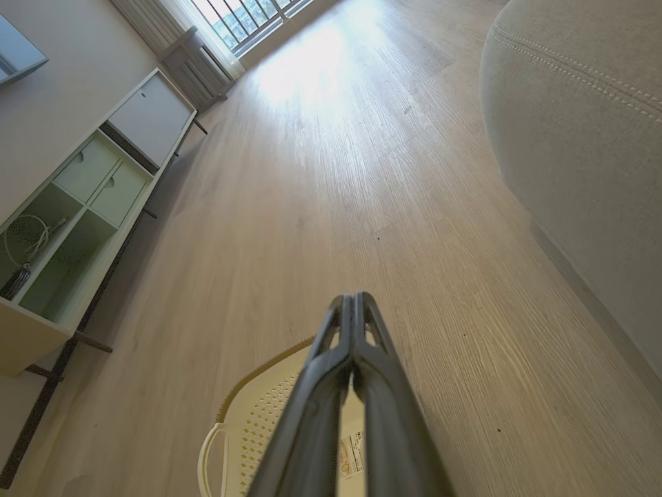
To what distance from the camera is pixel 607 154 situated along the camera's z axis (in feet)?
0.725

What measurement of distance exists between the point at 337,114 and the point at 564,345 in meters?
1.246

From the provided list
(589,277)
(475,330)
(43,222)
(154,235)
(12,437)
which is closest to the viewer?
(589,277)

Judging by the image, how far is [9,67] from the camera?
5.688ft

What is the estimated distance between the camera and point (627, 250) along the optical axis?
234 millimetres

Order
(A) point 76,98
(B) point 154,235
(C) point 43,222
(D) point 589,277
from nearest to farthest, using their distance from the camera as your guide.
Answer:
1. (D) point 589,277
2. (C) point 43,222
3. (B) point 154,235
4. (A) point 76,98

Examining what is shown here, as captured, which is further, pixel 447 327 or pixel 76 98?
pixel 76 98

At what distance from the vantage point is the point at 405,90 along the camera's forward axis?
1.209 meters

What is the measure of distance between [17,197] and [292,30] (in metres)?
2.935

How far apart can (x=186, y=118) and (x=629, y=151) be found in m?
2.695

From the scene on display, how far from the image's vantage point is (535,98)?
29.4cm

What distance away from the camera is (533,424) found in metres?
0.414

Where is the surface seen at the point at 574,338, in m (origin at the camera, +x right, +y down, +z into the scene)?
(0.333, 0.123, 0.444)

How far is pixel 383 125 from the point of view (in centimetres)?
114.6

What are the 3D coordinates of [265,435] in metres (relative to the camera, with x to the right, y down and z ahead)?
(-0.104, 0.296, 0.545)

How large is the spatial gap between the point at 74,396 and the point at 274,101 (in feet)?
5.896

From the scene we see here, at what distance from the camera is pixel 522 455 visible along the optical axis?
1.323 feet

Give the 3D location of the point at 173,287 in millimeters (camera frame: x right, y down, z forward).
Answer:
(-596, 149, 1326)

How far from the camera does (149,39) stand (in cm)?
300.4

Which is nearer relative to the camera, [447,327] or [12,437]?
[447,327]

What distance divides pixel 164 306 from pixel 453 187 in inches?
42.29

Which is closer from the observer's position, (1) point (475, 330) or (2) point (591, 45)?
(2) point (591, 45)

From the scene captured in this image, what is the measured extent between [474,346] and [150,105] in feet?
7.688
